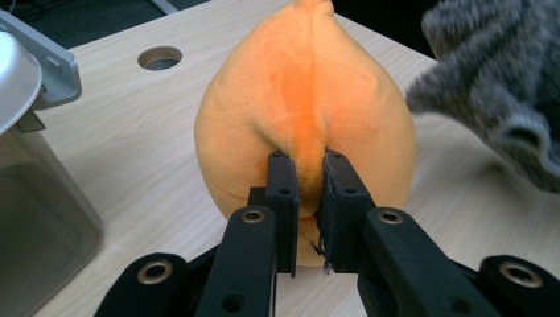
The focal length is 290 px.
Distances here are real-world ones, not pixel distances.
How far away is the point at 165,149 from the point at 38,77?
14.2 cm

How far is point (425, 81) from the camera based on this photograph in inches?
6.98

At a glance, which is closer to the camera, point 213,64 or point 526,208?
point 526,208

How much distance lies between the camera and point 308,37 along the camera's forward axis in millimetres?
104

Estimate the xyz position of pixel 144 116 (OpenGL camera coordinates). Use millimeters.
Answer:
(-127, 39, -270)

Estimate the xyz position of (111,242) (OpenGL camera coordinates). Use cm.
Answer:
(-11.5, -5.8, -19.5)

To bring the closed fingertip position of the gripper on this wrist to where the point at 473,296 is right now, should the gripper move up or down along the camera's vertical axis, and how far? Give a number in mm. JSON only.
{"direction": "down", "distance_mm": 17}

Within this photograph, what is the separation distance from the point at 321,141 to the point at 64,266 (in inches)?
6.97

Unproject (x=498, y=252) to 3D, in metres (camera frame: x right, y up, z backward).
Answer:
(0.159, -0.069, -0.205)

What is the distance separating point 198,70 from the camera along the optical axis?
1.044 ft

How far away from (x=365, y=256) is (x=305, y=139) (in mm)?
41

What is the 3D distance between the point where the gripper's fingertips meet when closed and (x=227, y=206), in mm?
37

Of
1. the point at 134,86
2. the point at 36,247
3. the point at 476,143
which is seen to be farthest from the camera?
the point at 134,86

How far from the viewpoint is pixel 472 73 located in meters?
0.16

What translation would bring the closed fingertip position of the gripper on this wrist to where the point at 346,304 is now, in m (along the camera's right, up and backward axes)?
(0.032, -0.085, -0.066)

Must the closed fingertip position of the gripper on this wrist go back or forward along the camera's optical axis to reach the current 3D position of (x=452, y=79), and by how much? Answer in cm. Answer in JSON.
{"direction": "forward", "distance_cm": 5.1}

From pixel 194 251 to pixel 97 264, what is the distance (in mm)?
63

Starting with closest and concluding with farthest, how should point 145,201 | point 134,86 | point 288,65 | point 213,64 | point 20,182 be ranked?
point 288,65
point 20,182
point 145,201
point 134,86
point 213,64

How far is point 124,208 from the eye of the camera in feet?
0.69

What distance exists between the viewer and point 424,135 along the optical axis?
0.903 ft

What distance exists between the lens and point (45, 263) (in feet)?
0.52

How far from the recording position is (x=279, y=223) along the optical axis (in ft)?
0.26

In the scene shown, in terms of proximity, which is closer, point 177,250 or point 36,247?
point 36,247

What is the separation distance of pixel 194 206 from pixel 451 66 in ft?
0.63

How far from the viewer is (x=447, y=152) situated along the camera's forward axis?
0.26 meters

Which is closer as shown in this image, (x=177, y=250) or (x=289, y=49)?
(x=289, y=49)

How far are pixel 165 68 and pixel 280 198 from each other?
318 mm
